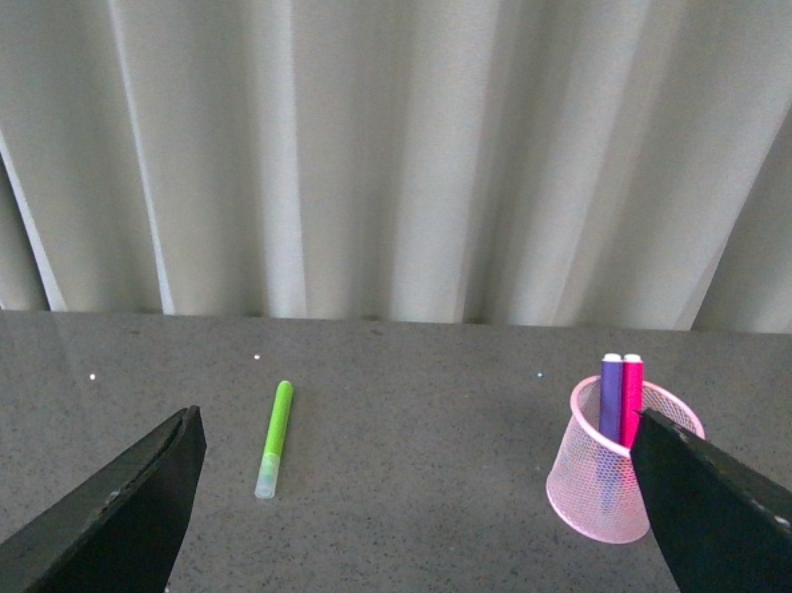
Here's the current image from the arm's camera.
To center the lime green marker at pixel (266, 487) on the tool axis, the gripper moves 87 mm to the left and 259 mm down.
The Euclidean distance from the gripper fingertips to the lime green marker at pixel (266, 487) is 352 mm.
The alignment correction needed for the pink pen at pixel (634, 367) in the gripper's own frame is 181 mm to the right and 147 mm down.
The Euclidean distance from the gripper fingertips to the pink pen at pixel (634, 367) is 326 mm.
